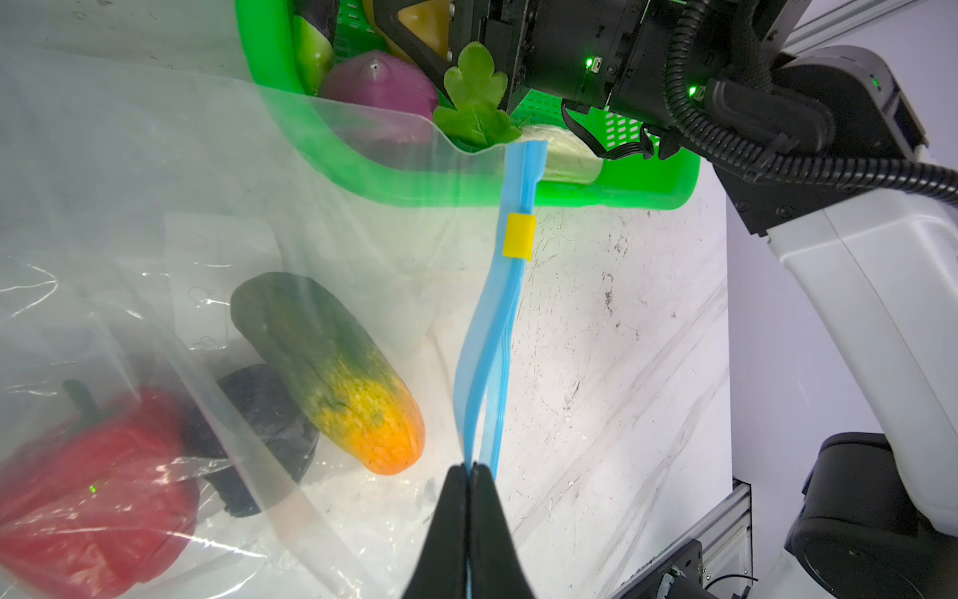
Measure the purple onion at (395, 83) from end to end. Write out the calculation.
Physical size ~ 5.9 cm
Edge pixels: (331, 70), (436, 92)
Size in the image = sqrt((436 - 331)**2 + (92 - 70)**2) = 107 px
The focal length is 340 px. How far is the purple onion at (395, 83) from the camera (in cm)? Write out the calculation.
Distance from the camera = focal length * physical size / size in the image = 340 * 5.9 / 107 = 18.7 cm
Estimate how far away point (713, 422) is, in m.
0.556
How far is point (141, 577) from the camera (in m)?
0.150
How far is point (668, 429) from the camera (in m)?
0.477
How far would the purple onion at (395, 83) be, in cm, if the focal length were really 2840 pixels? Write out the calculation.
Distance from the camera = focal length * physical size / size in the image = 2840 * 5.9 / 107 = 156.6 cm
